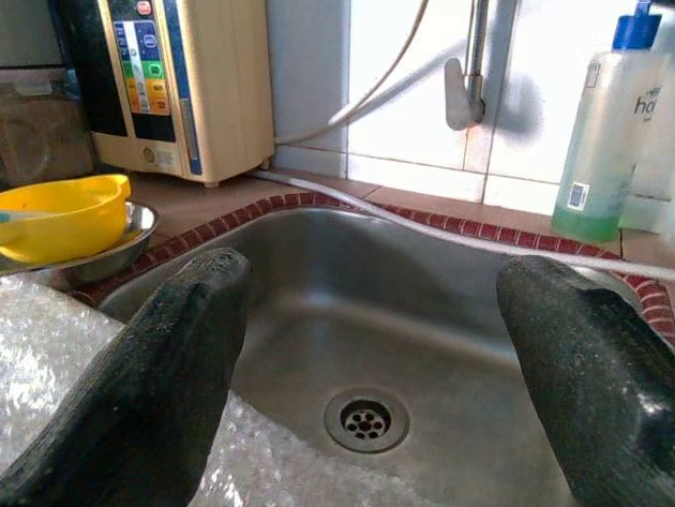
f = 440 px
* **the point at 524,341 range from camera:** 8.9 cm.
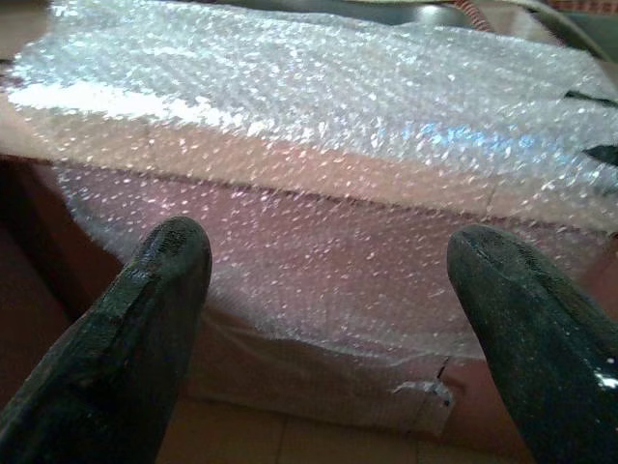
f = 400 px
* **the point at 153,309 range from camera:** 6.6 cm.
